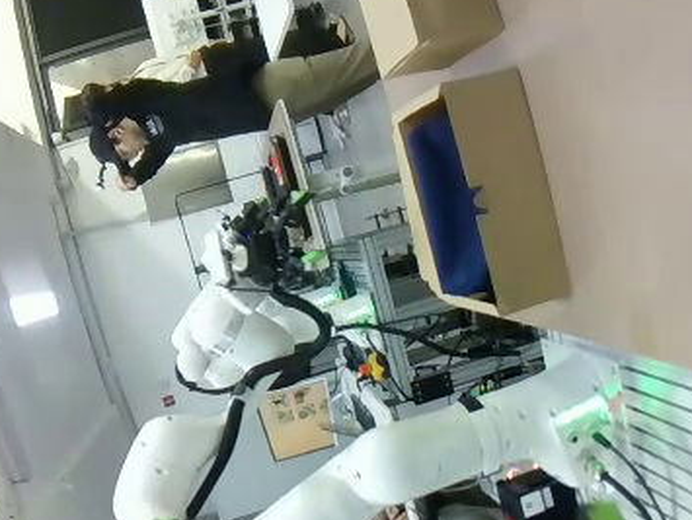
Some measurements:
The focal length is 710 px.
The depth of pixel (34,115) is 5.28 m.
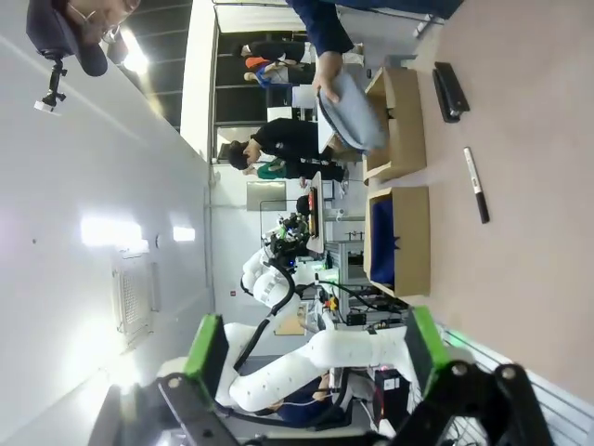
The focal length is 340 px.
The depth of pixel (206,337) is 0.12 m.
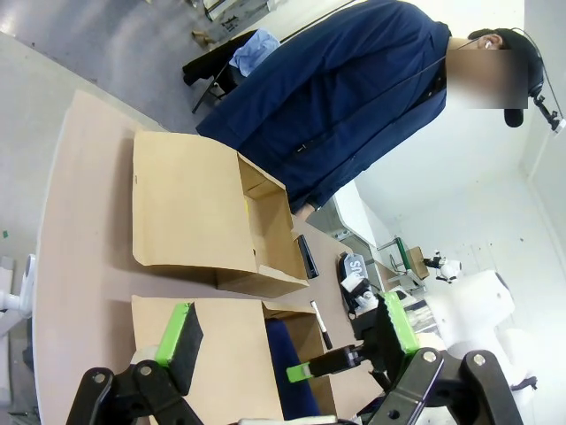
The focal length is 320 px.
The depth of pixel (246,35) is 1.97 m.
